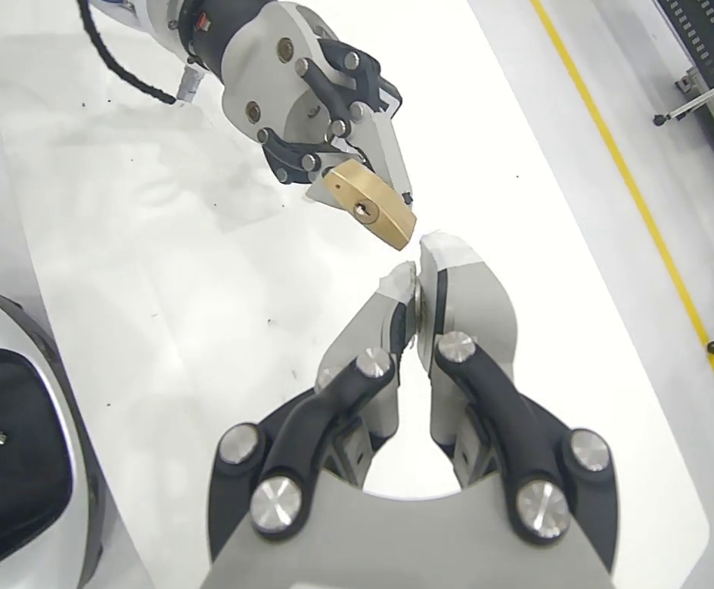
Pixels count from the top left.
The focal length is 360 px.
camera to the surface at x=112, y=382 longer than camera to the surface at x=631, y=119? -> No
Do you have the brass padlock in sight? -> Yes
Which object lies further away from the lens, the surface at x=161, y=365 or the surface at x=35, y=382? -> The surface at x=35, y=382
